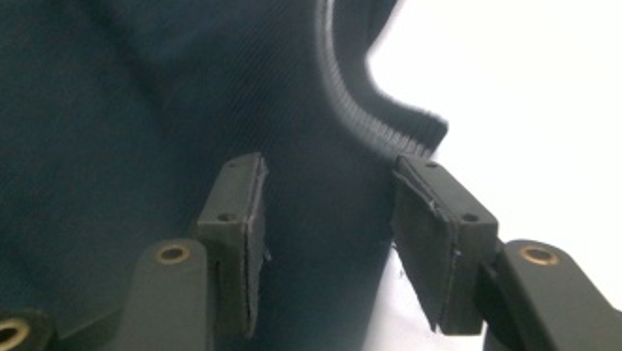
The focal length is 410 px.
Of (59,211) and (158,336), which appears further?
(59,211)

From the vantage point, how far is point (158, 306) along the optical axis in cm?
5.6

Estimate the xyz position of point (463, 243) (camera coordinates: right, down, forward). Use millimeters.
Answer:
(27, 12, 75)

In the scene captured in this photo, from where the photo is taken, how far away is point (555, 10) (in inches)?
8.35

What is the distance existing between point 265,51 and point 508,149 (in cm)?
10.5

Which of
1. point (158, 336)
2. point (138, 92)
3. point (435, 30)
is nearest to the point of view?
point (158, 336)

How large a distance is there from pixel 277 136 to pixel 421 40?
98mm

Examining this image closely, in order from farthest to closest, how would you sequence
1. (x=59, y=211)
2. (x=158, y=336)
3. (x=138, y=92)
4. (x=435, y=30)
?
(x=435, y=30), (x=138, y=92), (x=59, y=211), (x=158, y=336)

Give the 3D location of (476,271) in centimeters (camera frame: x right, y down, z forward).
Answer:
(3.0, 1.7, 7.6)

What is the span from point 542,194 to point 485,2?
0.364ft

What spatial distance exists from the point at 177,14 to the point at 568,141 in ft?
0.569

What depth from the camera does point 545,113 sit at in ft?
0.586

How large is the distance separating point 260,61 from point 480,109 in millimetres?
96

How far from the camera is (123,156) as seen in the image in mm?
154

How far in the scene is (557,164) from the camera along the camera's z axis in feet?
0.544

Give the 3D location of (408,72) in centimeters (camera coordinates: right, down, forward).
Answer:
(4.4, -4.7, 18.6)

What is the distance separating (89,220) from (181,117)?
51mm

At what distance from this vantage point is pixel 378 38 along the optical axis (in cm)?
19.5

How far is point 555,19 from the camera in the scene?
0.684ft

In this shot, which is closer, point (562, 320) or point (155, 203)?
point (562, 320)

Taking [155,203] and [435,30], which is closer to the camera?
[155,203]

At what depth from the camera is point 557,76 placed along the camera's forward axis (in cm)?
18.9

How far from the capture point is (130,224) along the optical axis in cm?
13.9
